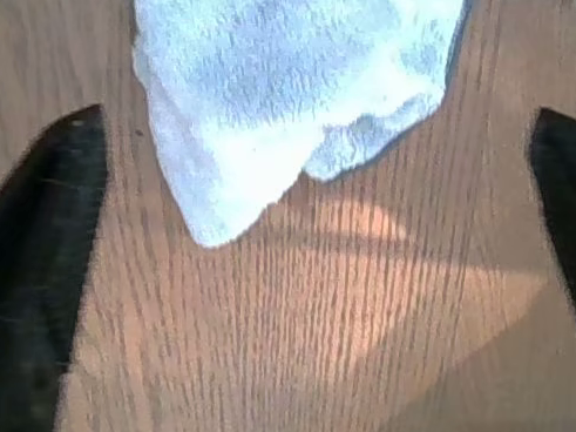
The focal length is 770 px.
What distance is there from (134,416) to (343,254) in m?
0.17

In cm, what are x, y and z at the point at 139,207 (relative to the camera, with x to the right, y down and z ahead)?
(-7.8, -0.4, 39.4)

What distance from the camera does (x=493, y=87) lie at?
1.210ft

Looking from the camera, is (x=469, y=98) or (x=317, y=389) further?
(x=317, y=389)

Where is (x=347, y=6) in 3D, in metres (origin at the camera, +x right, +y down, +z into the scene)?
(0.023, -0.082, 0.296)

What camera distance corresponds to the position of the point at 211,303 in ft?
1.42

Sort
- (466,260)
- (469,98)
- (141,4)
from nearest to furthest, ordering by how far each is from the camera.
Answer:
(141,4) → (469,98) → (466,260)

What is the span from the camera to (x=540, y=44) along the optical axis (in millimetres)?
357

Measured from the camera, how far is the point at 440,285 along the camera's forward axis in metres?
0.44

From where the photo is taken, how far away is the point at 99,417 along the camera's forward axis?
1.564 ft

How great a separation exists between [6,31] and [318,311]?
0.23 m

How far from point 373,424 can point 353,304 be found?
99 millimetres

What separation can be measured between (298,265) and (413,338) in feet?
0.29

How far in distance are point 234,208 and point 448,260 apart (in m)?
0.14

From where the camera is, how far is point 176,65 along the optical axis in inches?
11.16

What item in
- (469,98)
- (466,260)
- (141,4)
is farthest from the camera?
(466,260)

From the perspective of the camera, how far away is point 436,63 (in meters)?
0.35

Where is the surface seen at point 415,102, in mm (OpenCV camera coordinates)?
(59, -53, 359)

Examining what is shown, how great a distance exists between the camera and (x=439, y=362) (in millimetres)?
468

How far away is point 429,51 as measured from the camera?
348 millimetres

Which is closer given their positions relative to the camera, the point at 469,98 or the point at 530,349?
the point at 469,98

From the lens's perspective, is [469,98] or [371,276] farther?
[371,276]

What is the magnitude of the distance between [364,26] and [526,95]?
0.370 ft
